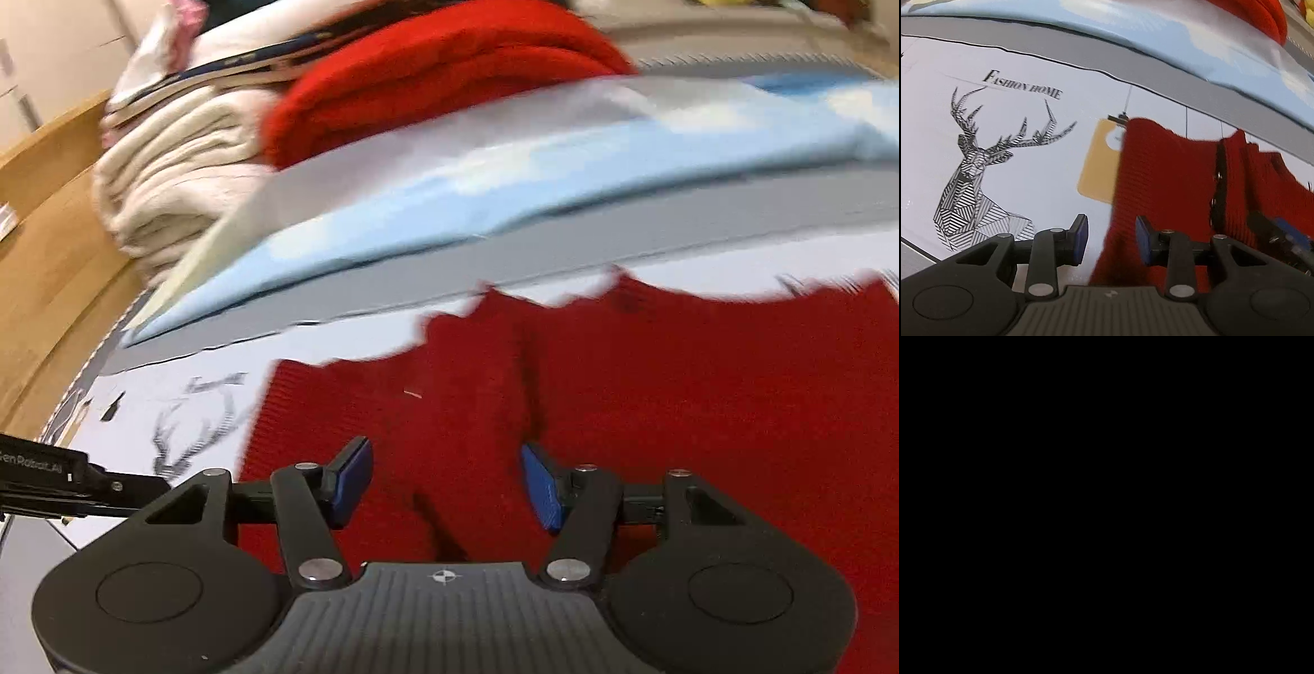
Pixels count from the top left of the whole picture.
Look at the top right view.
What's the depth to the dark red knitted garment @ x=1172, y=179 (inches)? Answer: 10.6
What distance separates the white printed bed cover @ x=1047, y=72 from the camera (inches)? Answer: 12.9
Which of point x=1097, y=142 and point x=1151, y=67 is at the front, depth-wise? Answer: point x=1097, y=142
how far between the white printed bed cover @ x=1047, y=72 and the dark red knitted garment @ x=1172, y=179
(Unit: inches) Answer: 9.1
